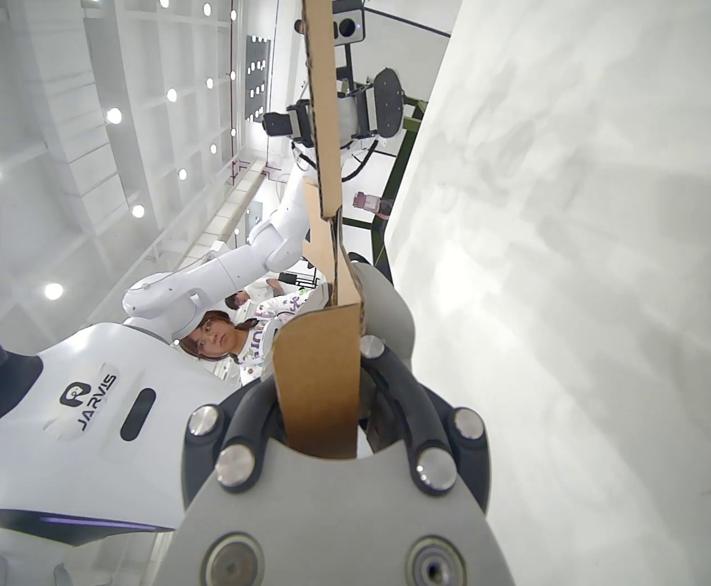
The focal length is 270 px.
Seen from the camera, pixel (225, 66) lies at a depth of 542.5 cm.
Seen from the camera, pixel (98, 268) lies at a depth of 391.0 cm.
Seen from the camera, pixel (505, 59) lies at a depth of 29.2 cm.
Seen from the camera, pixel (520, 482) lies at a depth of 22.4 cm.
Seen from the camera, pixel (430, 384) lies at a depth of 40.4 cm.
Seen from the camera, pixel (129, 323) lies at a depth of 46.5 cm.
